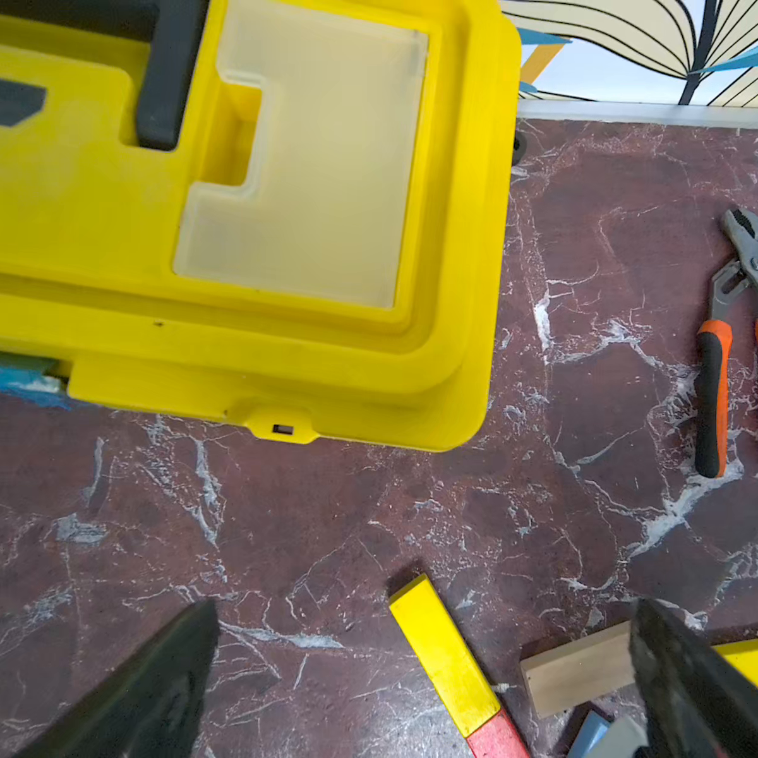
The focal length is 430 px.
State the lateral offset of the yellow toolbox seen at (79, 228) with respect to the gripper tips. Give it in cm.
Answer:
I'd say 10.3 centimeters to the left.
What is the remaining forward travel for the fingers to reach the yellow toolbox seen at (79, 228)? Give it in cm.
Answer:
Approximately 7.1 centimeters.
